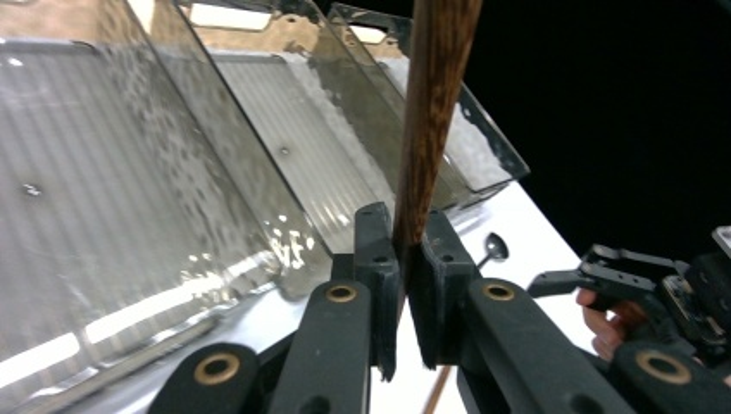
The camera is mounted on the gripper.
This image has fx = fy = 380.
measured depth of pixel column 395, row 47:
54.1 centimeters.
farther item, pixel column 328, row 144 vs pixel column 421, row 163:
Pixel column 328, row 144.
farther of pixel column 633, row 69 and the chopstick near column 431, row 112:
Pixel column 633, row 69.
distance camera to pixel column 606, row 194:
74.8 centimeters.
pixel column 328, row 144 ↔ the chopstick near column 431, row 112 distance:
34.4 centimeters.
